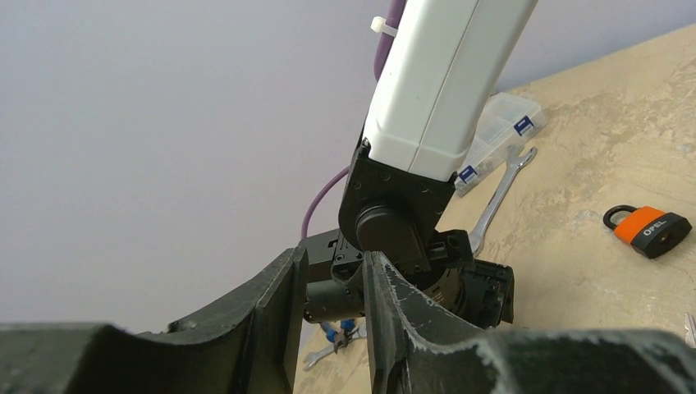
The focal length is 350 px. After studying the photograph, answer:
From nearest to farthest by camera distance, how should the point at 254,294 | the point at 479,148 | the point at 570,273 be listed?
1. the point at 254,294
2. the point at 570,273
3. the point at 479,148

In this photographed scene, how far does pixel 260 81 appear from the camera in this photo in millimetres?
669

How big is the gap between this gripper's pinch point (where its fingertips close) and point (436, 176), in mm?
78

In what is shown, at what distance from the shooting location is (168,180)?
59.6 cm

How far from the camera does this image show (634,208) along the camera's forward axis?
37.2 centimetres

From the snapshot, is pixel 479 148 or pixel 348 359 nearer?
pixel 348 359

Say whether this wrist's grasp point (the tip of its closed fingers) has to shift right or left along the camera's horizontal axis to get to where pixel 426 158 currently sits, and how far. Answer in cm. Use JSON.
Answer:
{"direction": "right", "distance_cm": 4.6}

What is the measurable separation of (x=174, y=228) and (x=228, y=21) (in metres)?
0.39

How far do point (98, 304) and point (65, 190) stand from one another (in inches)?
7.26

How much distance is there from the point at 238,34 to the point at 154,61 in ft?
0.51

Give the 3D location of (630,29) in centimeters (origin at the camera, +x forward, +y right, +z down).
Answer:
(58.5, 46.5, -28.5)

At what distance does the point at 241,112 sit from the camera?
653mm

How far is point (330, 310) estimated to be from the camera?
26.8 cm

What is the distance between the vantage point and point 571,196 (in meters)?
0.45

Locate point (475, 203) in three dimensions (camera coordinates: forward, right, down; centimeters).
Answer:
(58.8, 20.4, 0.7)

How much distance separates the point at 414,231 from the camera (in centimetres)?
20.0

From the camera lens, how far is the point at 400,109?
17.6 cm

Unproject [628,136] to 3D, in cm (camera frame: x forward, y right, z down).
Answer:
(44.9, 35.4, -8.2)

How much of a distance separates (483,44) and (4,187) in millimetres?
657

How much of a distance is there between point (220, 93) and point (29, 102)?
0.27 meters

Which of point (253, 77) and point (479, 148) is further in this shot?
point (253, 77)

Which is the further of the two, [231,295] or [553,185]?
[553,185]

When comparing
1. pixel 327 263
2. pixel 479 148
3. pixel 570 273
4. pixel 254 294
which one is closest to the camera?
pixel 254 294

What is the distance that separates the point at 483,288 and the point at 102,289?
56.5 centimetres

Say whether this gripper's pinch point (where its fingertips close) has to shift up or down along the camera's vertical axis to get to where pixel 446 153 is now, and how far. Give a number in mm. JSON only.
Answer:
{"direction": "up", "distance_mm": 48}

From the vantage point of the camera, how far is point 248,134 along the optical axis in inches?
25.90

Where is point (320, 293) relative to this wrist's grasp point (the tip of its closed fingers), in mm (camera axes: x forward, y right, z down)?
(117, -17, 46)
